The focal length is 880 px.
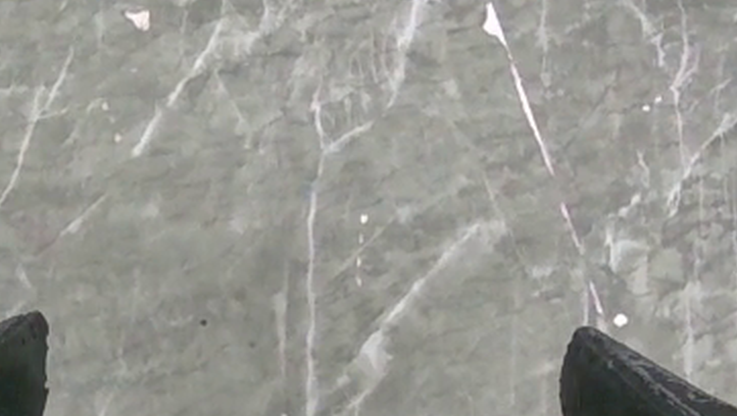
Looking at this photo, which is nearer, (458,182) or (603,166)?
(458,182)

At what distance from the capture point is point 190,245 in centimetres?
36.2

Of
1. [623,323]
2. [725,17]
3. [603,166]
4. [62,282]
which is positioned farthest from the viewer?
[725,17]

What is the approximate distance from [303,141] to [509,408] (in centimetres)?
14.8

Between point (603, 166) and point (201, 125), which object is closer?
point (201, 125)

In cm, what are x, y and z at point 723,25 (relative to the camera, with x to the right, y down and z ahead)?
(20.1, -10.3, 50.8)

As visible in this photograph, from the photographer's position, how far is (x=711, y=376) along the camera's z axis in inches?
16.16

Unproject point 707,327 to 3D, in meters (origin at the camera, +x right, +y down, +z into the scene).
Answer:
(0.160, 0.057, 0.421)

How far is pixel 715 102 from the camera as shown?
48.1 centimetres

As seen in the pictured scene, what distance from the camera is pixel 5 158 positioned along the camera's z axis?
13.95 inches

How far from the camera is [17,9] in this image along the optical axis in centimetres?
38.4

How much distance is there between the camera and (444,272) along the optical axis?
1.285 ft

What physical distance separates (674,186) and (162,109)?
0.255 m

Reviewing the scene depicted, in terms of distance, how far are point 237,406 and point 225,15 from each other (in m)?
0.183

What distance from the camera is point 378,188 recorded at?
15.73 inches

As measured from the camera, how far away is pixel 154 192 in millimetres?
367

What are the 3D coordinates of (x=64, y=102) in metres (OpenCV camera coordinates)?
(-0.130, -0.045, 0.372)

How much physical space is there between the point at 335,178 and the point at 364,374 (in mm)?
89

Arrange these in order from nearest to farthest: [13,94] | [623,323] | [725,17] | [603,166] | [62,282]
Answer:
[62,282] < [13,94] < [623,323] < [603,166] < [725,17]

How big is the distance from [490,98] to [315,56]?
8.9 centimetres

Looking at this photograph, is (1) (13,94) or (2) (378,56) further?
(2) (378,56)

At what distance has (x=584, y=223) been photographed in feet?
1.394
